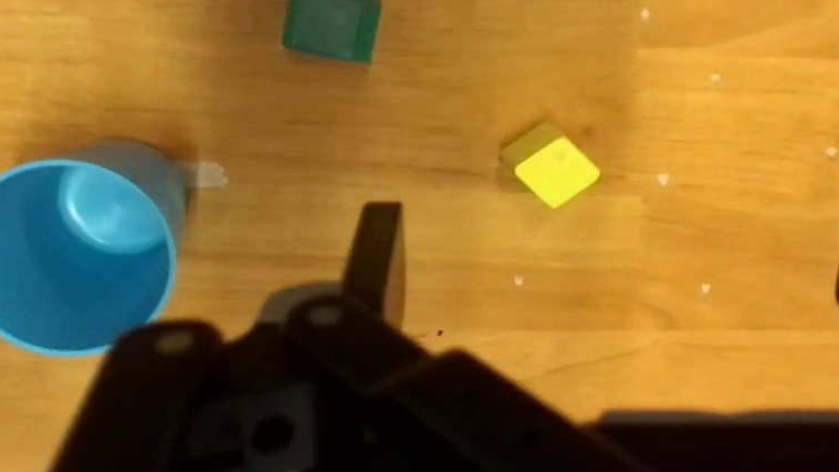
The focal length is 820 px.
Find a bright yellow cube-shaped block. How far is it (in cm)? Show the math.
Position in the image: (556, 170)
Opposite edges: (521, 136), (578, 193)
Span in pixels = sqrt((578 - 521)^2 + (193 - 136)^2) = 81 px
Physical span ≈ 3.7 cm
Depth = focal length * physical span / span in pixels = 820 * 3.7 / 81 = 37.5 cm
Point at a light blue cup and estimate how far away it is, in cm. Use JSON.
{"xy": [70, 225], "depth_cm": 36.1}
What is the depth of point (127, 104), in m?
0.360
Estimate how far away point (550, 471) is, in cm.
7.9
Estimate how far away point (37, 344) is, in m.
0.301
